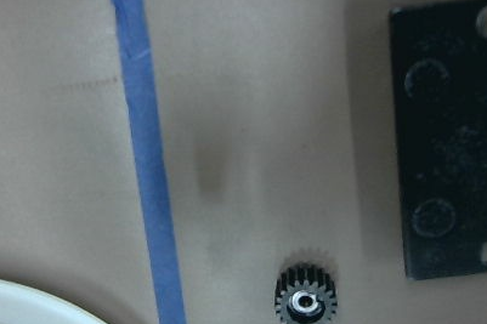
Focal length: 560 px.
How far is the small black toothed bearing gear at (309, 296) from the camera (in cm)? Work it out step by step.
Physical size ≈ 2.1 cm
Endpoints: (276, 296), (335, 296)
Size in the image = 335 − 276 = 59 px
Distance = focal length × physical size ÷ size in the image = 560 × 2.1 ÷ 59 = 19.9 cm
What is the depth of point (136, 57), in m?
0.176
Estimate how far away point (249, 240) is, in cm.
19.7
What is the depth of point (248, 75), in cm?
17.7
